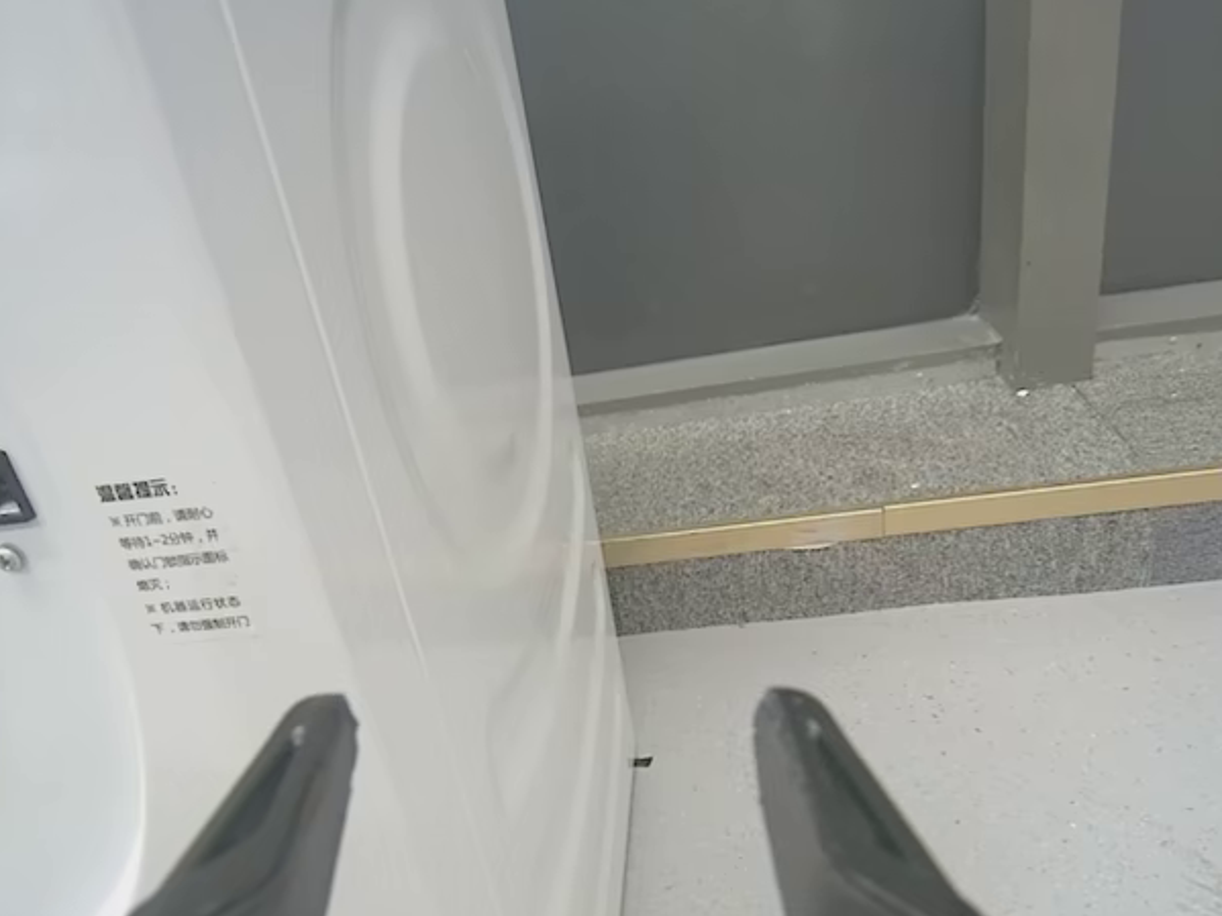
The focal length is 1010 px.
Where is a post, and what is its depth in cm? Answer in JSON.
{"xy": [1039, 109], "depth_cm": 95.0}
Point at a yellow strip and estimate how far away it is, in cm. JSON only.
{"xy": [1194, 486], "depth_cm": 88.1}
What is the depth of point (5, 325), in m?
0.242
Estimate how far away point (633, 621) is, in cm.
100.5
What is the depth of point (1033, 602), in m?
0.949
